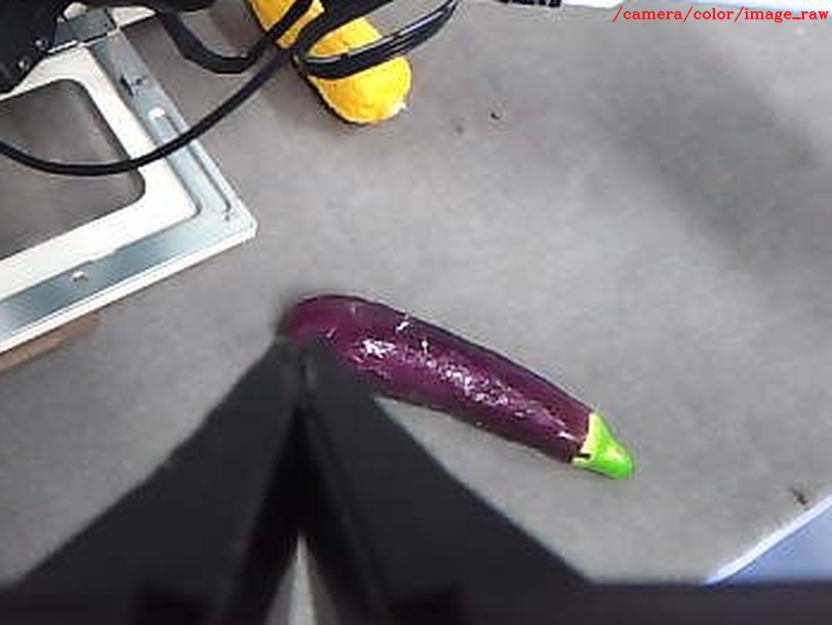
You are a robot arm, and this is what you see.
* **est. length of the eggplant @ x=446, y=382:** 7 inches
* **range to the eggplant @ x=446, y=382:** 19 inches
